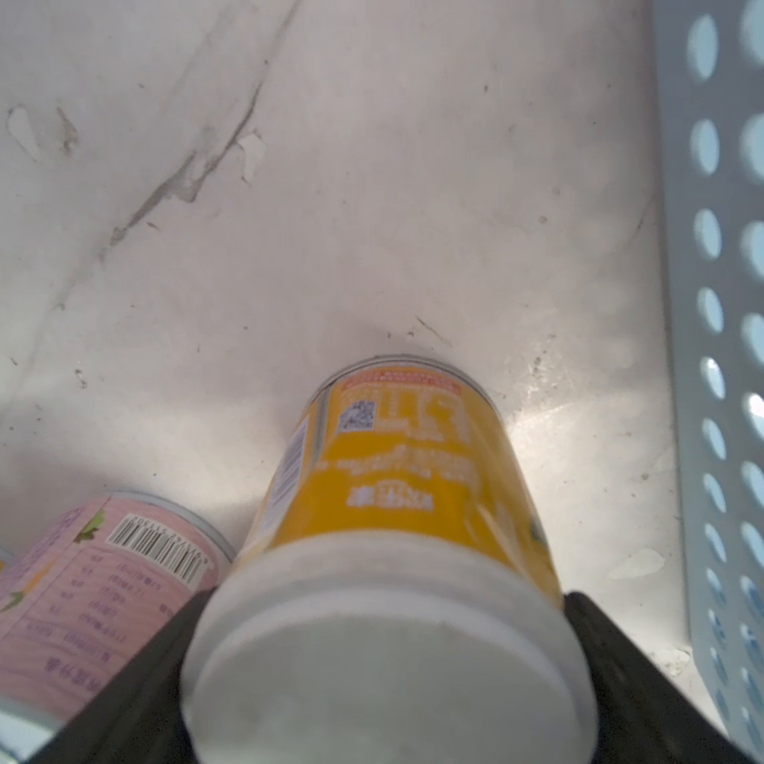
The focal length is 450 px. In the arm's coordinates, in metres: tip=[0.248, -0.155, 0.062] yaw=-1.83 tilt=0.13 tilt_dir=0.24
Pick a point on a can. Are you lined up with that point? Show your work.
Can: at (386, 645)
Spot straight below the gripper: (405, 479)
Gap right in the picture ≈ 0.001 m
Gap up in the picture ≈ 0.028 m, after correcting for the viewing angle (in raw pixels, the point is below the landing spot)
Picture right, in the arm's axes = (cos(yaw), sin(yaw)) = (cos(-1.83), sin(-1.83)) = (-0.256, -0.967)
Picture up, in the arm's axes = (-sin(yaw), cos(yaw)) = (0.967, -0.256)
Move = gap right × picture right + gap up × picture up = 0.001 × (-0.256, -0.967) + 0.028 × (0.967, -0.256) = (0.027, -0.008) m
New position = tip + move = (0.248, -0.155) + (0.027, -0.008) = (0.275, -0.163) m
Distance to move = √(0.027² + (-0.008)²) = 0.028 m
Lined up (within 0.02 m)? 0.028 ≥ 0.02, so no
